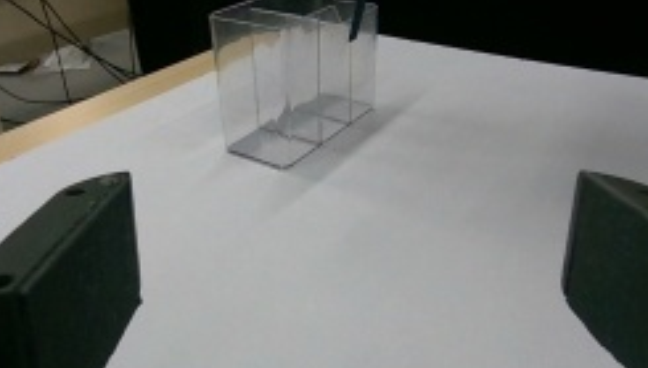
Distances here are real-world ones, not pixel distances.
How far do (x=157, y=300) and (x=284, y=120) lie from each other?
0.154 m

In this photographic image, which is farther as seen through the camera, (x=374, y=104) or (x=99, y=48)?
(x=99, y=48)

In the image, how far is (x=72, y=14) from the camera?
1.674 m

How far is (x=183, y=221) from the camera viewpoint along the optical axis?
346 millimetres

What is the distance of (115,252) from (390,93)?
0.439 m

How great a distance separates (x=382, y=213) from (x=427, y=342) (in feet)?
0.346

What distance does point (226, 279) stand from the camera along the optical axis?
299 millimetres

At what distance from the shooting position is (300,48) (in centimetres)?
36.5

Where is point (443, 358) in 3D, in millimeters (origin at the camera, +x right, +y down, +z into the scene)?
(52, 76, 254)

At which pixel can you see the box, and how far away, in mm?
(281,91), 377 mm

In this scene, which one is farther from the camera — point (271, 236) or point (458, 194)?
point (458, 194)

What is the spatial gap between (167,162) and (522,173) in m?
0.246

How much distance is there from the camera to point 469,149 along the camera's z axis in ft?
1.375

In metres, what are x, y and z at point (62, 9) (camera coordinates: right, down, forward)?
(-0.772, -0.515, 1.640)

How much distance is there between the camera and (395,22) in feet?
3.496

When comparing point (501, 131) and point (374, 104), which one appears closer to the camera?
point (501, 131)

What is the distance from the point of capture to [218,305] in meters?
0.283

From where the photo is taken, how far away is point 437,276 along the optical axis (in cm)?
30.0
